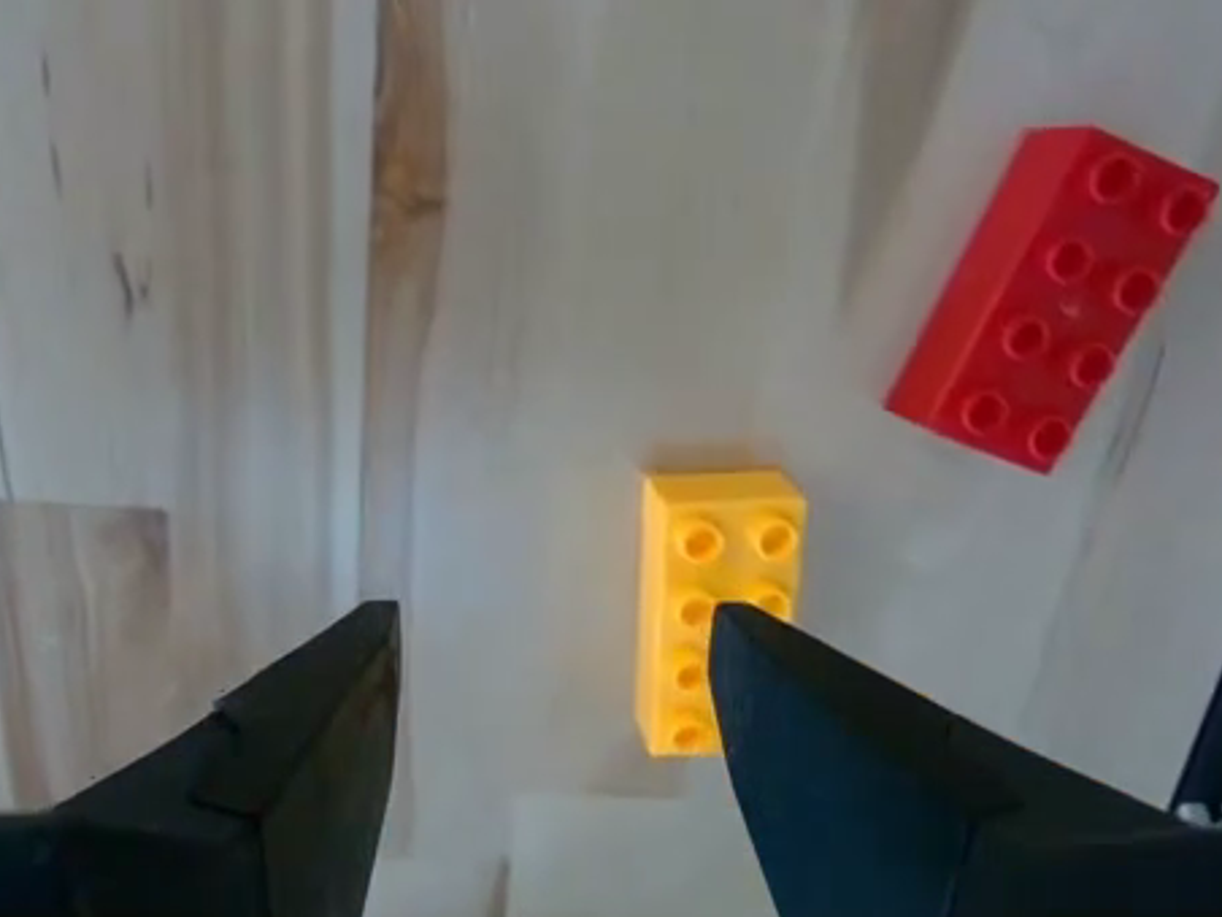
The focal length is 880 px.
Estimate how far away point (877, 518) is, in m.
0.210
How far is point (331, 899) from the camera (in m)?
0.074
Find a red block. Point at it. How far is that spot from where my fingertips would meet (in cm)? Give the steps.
Where the fingertips would meet: pixel (571, 648), depth ≈ 11.0 cm
Red block: pixel (1053, 301), depth ≈ 17.2 cm
Forward = object depth - fingertip depth = 17.2 - 11.0 = 6.2 cm
Right of the fingertips ≈ 10.2 cm
Down from the fingertips ≈ -5.7 cm
Total distance = √(forward² + right² + down²) = √(6.2² + 10.2² + (-5.7)²) = 13.2 cm
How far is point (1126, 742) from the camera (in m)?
0.236
